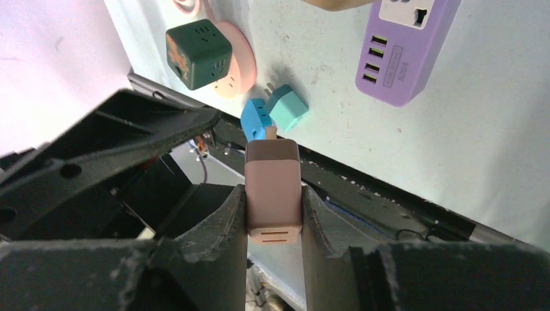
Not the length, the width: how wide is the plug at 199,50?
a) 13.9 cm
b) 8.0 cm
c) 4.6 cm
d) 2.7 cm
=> b)
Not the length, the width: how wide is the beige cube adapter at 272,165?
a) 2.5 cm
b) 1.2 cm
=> a)
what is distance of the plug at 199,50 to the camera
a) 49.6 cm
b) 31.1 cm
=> b)
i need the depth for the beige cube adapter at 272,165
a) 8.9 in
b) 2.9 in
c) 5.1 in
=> c)
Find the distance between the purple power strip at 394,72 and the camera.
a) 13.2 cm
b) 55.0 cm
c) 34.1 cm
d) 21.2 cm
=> d)
